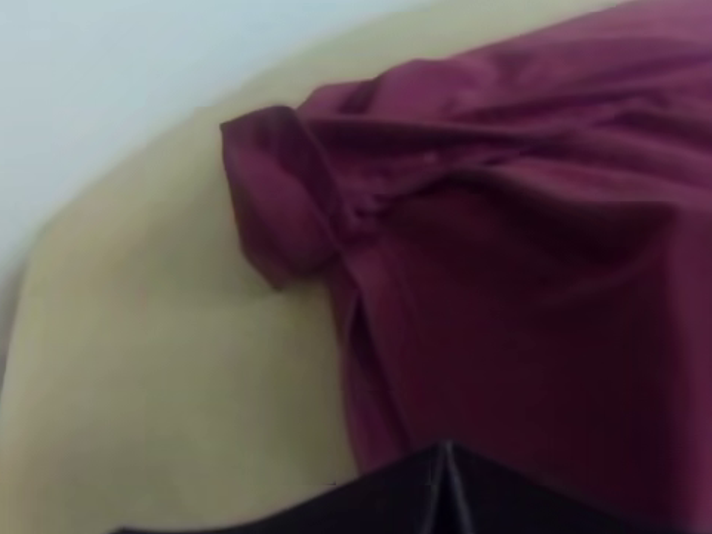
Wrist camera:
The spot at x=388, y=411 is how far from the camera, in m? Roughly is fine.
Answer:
0.18 metres
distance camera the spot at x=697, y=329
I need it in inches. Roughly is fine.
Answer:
5 inches
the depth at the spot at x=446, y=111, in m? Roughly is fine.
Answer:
0.25 metres
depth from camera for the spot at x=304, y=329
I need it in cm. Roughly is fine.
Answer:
23 centimetres
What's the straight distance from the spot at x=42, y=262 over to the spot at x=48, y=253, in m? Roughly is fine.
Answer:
0.01 metres
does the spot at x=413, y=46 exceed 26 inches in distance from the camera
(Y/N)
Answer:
N
